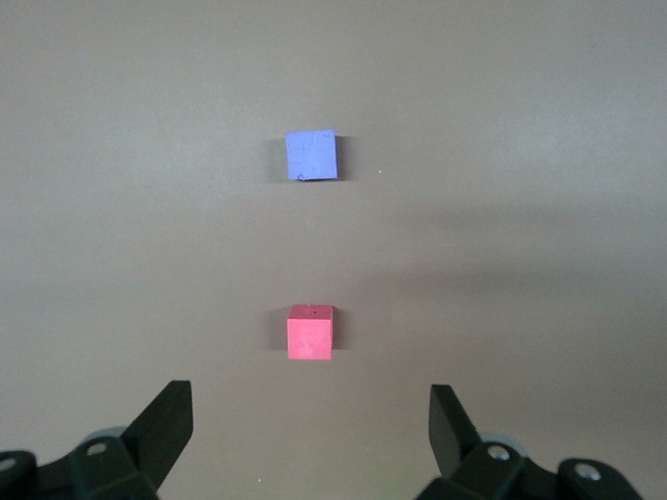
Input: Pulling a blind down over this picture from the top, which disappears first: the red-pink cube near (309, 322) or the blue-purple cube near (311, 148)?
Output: the blue-purple cube
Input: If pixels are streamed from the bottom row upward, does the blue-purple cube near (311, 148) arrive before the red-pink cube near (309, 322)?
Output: no
